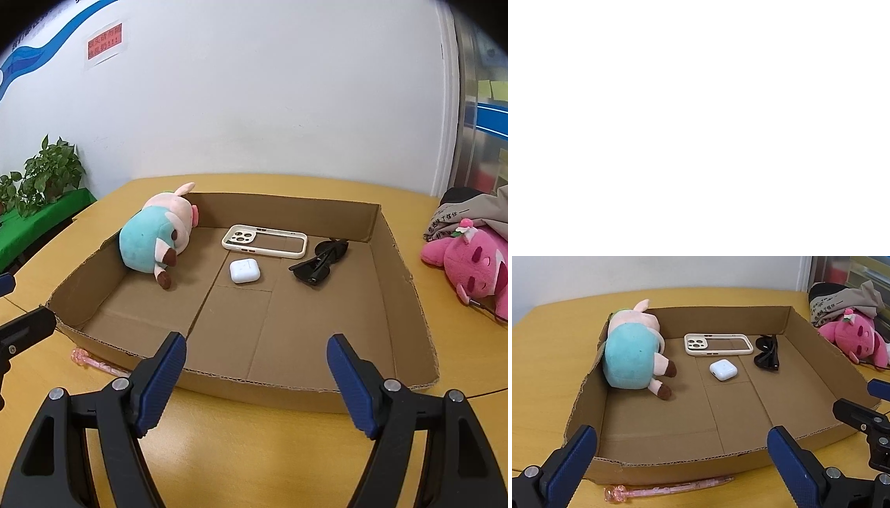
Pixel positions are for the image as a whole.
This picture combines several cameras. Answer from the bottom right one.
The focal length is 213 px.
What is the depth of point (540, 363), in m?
0.435
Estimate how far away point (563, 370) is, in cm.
41.6
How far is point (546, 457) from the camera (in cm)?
24.6
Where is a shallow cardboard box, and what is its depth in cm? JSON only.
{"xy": [685, 464], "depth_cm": 17.7}
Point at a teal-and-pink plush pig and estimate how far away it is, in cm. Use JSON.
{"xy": [634, 352], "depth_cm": 30.5}
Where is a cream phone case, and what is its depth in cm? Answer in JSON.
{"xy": [718, 345], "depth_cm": 47.4}
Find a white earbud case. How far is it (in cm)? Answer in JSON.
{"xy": [723, 369], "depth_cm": 38.0}
